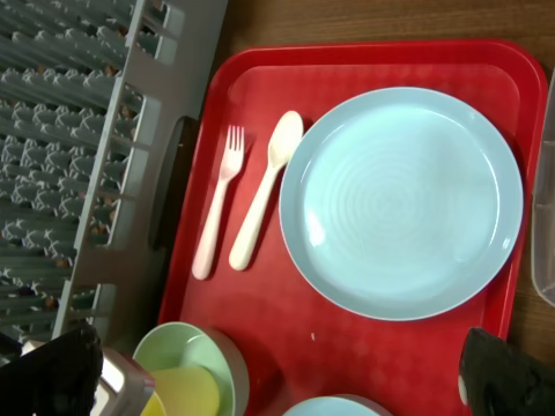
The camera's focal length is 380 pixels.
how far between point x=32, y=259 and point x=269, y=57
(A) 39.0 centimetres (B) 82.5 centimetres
(A)
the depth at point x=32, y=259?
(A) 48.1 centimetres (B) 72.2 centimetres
(A)
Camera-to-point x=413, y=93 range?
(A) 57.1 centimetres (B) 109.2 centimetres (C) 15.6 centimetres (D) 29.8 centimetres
(D)
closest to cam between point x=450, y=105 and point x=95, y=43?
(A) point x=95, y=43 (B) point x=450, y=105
(B)
